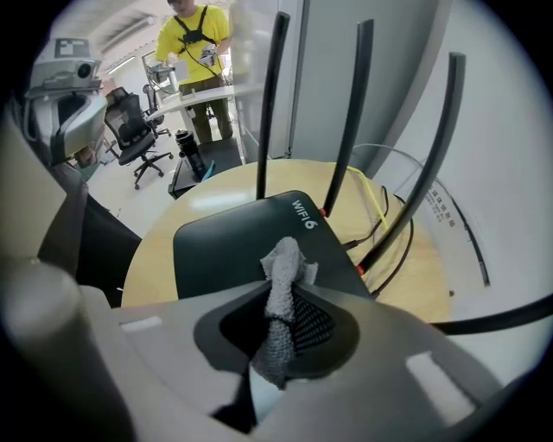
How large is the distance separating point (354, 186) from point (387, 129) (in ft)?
1.488

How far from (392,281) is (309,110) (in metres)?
0.375

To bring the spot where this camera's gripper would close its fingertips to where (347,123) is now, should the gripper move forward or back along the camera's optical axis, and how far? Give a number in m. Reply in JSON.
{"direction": "back", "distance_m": 0.022}

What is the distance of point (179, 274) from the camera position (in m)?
0.105

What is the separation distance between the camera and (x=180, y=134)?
1.413 feet

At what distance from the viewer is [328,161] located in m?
0.422

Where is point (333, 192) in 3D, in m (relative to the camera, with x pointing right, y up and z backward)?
(0.061, 0.027, -0.138)

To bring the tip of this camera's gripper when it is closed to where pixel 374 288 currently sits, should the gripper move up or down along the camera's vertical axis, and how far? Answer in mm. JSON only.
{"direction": "down", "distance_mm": 47}

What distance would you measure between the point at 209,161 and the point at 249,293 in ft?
2.459

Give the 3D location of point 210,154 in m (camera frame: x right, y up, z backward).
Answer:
(-0.394, 0.366, -0.667)

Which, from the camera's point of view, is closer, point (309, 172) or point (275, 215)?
point (275, 215)

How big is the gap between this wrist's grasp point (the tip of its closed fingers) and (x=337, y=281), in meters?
0.064

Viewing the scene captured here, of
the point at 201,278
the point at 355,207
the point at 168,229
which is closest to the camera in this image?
the point at 201,278

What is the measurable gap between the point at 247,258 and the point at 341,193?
20.4 cm

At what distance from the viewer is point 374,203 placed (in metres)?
0.199

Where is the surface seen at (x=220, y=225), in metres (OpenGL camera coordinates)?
(-0.063, -0.010, -0.137)

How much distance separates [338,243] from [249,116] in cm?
47.7

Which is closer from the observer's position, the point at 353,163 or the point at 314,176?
the point at 314,176

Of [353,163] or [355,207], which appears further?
[353,163]

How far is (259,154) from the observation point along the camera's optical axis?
12.5 cm

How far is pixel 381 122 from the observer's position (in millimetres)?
352

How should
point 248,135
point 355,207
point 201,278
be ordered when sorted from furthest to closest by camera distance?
point 248,135 > point 355,207 > point 201,278

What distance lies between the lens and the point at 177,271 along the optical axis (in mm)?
107

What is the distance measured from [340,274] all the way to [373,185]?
0.242 metres

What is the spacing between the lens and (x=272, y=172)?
0.828ft

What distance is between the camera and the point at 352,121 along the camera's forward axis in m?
0.082

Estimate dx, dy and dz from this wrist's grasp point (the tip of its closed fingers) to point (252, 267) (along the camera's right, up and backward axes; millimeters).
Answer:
(-17, 6, -10)
